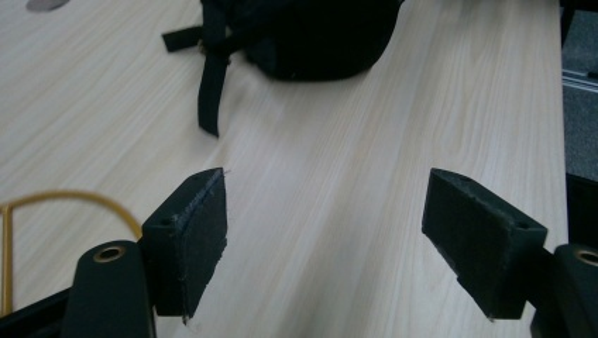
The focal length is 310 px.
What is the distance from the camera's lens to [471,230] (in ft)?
0.26

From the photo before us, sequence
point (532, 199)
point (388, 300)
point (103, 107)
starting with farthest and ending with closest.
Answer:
point (103, 107) → point (532, 199) → point (388, 300)

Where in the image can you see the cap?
[310, 34]

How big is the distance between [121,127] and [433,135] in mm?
236

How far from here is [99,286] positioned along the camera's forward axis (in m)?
0.06

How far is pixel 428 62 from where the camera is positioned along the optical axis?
0.861 ft

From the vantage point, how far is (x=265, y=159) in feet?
0.70

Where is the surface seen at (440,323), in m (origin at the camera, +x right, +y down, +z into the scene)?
(0.074, 0.080, 0.157)

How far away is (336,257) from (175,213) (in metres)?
0.12

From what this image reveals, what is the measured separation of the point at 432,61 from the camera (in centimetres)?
26.4

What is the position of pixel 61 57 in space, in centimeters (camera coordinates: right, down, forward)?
(-22.3, -10.5, 28.5)

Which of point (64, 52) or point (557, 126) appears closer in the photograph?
point (557, 126)

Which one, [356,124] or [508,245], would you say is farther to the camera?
[356,124]

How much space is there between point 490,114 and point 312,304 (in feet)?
0.63

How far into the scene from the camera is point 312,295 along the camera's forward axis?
0.547ft

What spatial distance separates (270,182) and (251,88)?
0.302 feet

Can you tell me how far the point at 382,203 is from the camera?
0.637ft

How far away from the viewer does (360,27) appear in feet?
0.73
